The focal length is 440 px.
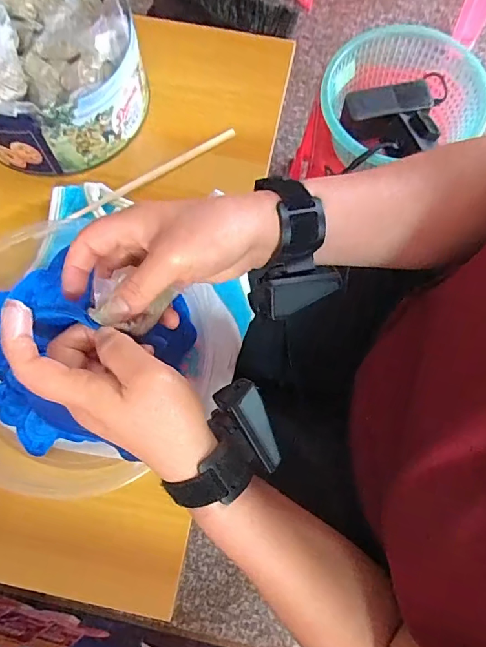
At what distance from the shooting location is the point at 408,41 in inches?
28.35

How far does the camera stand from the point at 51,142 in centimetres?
43.1

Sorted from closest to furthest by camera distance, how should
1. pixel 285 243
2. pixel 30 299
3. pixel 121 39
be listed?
pixel 285 243, pixel 30 299, pixel 121 39

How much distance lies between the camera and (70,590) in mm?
326

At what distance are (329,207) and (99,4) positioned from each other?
34.4 centimetres

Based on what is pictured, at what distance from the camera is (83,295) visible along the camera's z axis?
0.322 m

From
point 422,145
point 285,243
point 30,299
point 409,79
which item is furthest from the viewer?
point 409,79

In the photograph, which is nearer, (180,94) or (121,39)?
(121,39)

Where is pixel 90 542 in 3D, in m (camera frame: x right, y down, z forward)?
(-0.128, 0.186, 0.341)

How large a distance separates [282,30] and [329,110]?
279 millimetres

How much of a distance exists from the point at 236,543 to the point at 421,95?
73.5 cm

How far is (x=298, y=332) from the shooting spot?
0.432m

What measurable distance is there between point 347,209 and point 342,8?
3.555ft

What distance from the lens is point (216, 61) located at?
51.3 centimetres

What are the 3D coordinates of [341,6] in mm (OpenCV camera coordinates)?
(236, -741, 1178)

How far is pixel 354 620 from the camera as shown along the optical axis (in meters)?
0.270

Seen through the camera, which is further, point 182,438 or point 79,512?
point 79,512

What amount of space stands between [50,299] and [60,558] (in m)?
0.218

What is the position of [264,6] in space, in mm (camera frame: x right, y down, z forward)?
(34, -516, 821)

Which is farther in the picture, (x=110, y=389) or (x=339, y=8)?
(x=339, y=8)

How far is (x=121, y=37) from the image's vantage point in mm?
435

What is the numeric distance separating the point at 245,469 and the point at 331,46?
3.812 feet

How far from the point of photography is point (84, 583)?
32.7 cm
